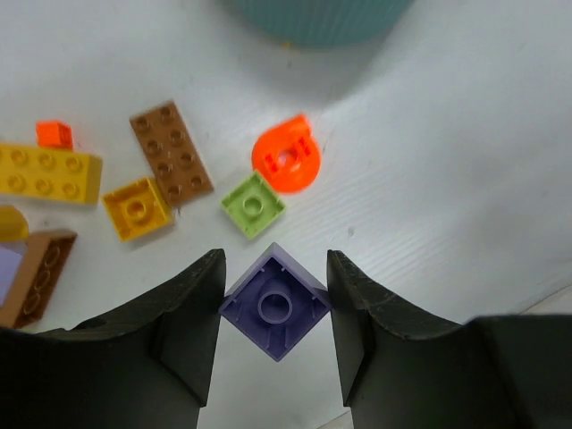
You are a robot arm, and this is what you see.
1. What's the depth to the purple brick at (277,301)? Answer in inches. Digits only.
5.4
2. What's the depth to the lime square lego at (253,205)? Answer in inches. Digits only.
8.8
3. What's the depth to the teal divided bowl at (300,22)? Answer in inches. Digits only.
7.6
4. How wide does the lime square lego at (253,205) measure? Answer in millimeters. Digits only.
31
